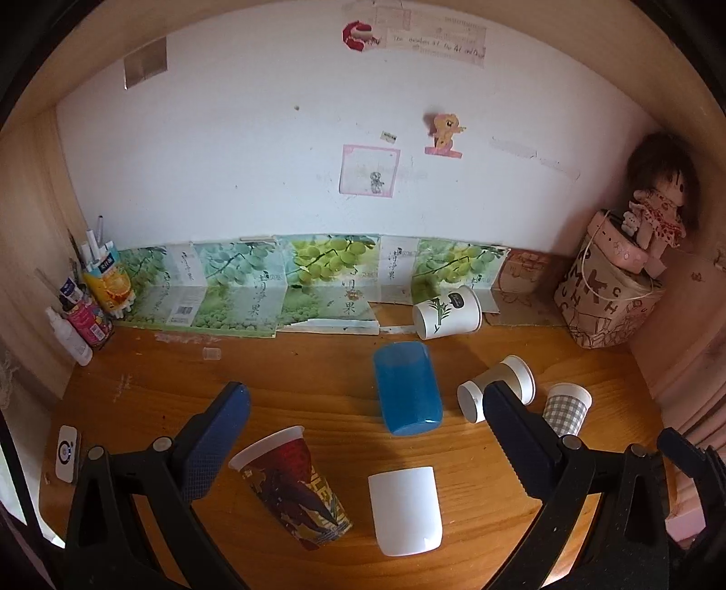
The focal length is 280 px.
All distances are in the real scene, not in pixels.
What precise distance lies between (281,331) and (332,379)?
0.110 meters

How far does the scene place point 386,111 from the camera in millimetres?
272

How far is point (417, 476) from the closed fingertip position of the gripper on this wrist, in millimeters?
164

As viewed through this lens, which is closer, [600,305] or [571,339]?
[600,305]

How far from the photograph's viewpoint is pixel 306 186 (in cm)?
34.2

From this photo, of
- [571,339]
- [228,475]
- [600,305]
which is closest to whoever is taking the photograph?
[228,475]

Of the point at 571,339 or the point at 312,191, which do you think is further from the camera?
the point at 571,339

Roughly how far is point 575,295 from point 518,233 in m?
0.170

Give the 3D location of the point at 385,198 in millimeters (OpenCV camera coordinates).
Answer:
(30, -143, 358)

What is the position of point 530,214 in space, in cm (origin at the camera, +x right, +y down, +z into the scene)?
(26.4, -14.0, 36.8)

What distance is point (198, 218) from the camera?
0.359 meters

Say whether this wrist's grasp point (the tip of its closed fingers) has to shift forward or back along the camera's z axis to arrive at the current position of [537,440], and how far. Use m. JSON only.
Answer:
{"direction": "back", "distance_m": 0.066}

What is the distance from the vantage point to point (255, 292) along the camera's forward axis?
17.74 inches

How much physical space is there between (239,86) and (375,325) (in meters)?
0.380

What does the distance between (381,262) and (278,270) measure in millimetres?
168

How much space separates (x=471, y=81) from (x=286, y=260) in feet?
1.222

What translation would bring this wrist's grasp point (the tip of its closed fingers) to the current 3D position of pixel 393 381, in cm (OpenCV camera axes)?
(3.3, 5.2, 17.2)

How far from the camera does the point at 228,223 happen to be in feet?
1.222

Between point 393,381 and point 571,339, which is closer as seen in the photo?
point 393,381

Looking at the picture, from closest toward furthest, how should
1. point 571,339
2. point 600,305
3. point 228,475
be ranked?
point 228,475
point 600,305
point 571,339

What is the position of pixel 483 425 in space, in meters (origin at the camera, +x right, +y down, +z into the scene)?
(0.154, 0.157, 0.311)

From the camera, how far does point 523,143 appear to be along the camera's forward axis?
287 mm

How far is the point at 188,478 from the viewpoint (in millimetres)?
57

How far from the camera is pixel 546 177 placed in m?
0.319

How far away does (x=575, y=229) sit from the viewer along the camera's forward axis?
38.0cm

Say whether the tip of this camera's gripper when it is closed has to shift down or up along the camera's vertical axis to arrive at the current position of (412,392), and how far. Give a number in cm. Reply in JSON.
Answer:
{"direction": "down", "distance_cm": 6.1}

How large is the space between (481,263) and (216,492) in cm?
50.3
